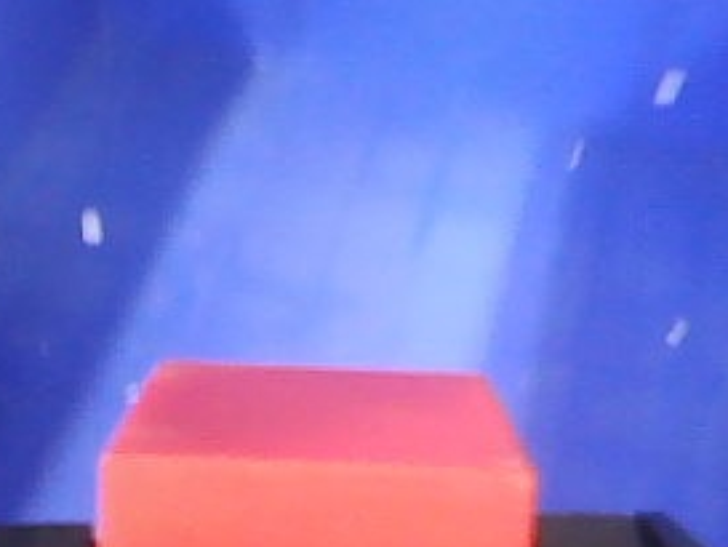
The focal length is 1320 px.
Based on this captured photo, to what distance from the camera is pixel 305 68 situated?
517 mm

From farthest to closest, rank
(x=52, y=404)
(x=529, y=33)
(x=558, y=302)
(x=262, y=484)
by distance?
(x=529, y=33)
(x=558, y=302)
(x=52, y=404)
(x=262, y=484)

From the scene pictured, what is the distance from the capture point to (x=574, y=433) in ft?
1.348

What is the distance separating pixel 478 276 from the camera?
45.1cm

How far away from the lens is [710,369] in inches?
16.96

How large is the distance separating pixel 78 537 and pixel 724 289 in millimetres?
377

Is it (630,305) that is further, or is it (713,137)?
(713,137)

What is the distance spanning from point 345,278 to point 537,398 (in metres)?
0.076

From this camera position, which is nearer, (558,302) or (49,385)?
(49,385)

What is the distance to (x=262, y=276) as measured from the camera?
0.445 meters

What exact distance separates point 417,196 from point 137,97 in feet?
0.379

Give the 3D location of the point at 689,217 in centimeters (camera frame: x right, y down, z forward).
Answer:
(11.5, -2.0, 47.6)

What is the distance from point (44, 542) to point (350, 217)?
0.362 meters

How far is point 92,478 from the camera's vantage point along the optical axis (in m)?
0.387

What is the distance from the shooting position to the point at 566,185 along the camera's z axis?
48.3 cm

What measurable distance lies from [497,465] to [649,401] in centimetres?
33.1

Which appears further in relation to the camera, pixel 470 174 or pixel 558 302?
pixel 470 174

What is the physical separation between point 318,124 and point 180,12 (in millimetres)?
74

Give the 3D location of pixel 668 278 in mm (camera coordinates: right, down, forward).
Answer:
(103, 2, 456)

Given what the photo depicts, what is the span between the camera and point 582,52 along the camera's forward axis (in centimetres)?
48.3

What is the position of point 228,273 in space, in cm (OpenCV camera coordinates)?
(-4.6, 0.0, 44.5)

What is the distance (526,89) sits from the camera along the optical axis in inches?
19.68

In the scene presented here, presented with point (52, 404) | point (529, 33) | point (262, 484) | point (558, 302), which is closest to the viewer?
point (262, 484)
